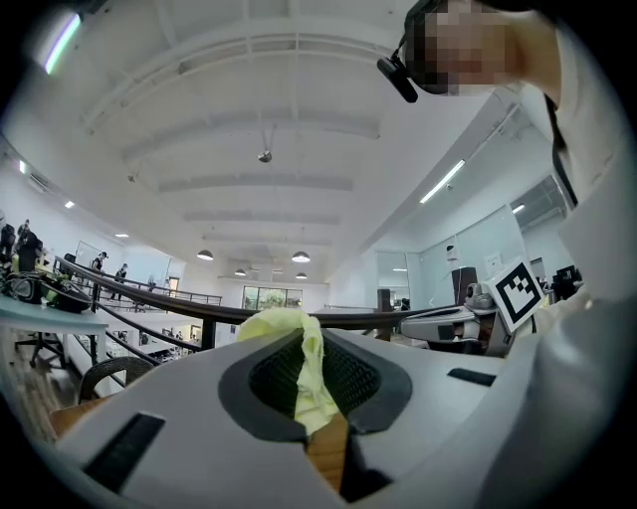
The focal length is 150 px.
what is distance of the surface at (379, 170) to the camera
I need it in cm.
roughly 226.6 cm
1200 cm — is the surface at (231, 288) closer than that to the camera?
yes
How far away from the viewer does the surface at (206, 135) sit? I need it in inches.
roughly 74.8 in
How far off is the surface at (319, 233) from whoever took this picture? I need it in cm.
roughly 545.5 cm
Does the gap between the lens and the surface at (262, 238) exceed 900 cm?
no
